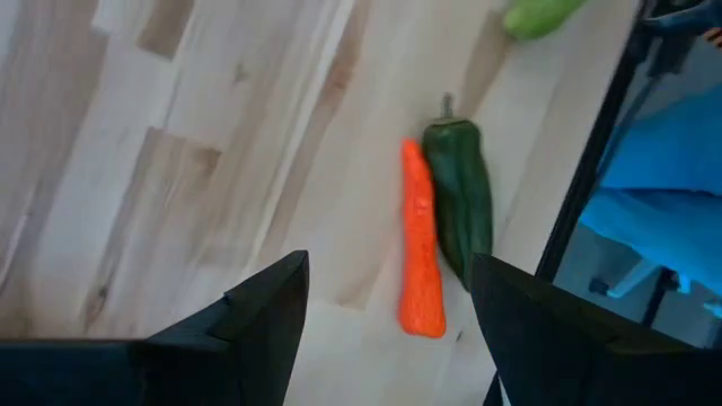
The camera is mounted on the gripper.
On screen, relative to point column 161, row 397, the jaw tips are higher.
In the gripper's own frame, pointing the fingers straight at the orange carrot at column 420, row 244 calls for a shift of 3 cm to the right and 6 cm down.
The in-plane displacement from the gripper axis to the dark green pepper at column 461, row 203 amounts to 6 cm to the right and 3 cm down.
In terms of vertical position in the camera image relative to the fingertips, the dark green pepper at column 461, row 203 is further up.
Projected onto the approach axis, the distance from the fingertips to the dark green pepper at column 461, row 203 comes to 14 cm.
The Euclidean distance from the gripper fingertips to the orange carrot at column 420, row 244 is 15 cm.
